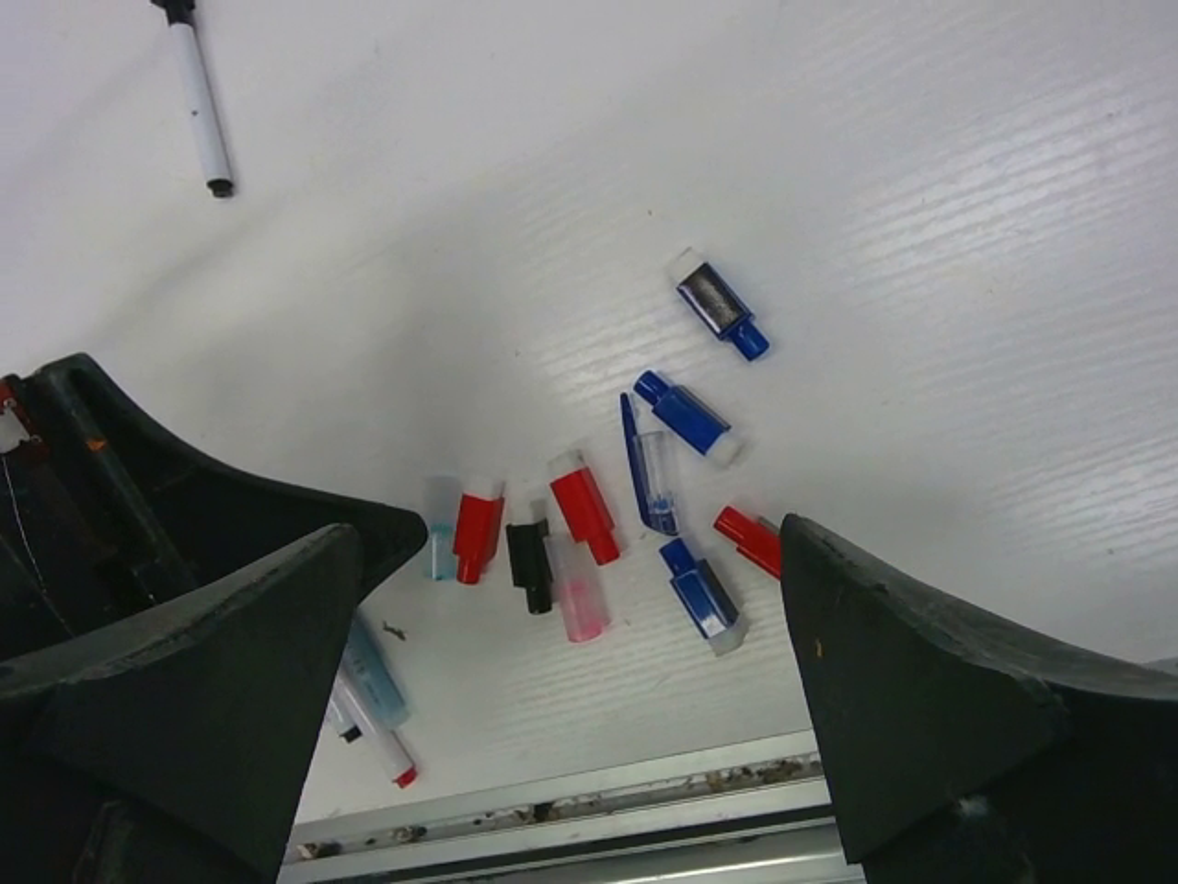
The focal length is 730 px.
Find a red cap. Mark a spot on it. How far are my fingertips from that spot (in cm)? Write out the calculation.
Where the fingertips would meet: pixel (566, 541), depth ≈ 14.9 cm
Red cap: pixel (575, 487), depth ≈ 24.9 cm
Ahead = object depth - fingertip depth = 24.9 - 14.9 = 10.0 cm
Right of the fingertips ≈ -0.1 cm
Down from the fingertips ≈ -0.6 cm
Distance = √(ahead² + right² + down²) = √(10.0² + (-0.1)² + (-0.6)²) = 10.0 cm
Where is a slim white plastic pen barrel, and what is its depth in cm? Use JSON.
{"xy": [207, 129], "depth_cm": 29.9}
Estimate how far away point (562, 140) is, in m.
0.25
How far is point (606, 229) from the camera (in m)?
0.25
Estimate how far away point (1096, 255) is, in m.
0.20
